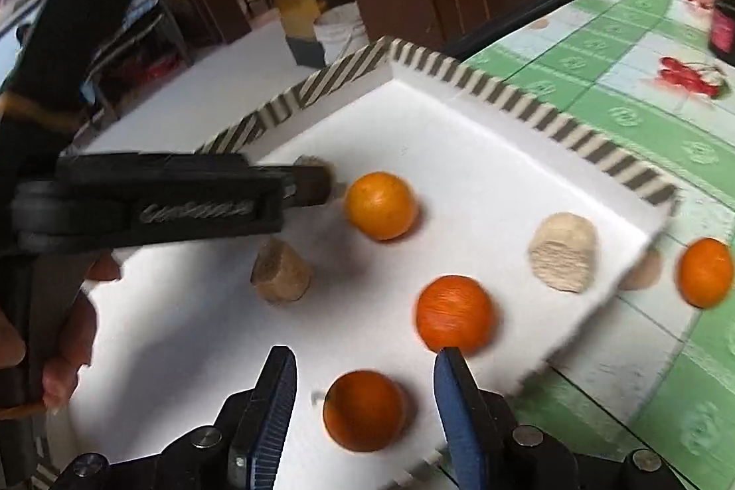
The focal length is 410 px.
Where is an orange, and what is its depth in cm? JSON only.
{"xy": [379, 201], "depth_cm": 19.0}
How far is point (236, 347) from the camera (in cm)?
19.6
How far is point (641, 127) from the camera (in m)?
0.213
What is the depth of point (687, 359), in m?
0.129
